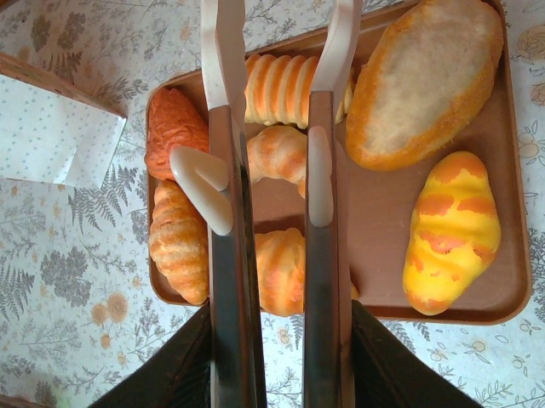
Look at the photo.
Input: whats the distance gripper tips -> the tray at 383,197
Options: 14 cm | 22 cm
Output: 22 cm
Input: whats the distance gripper tips -> the white paper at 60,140
Options: 41 cm | 61 cm
Output: 41 cm
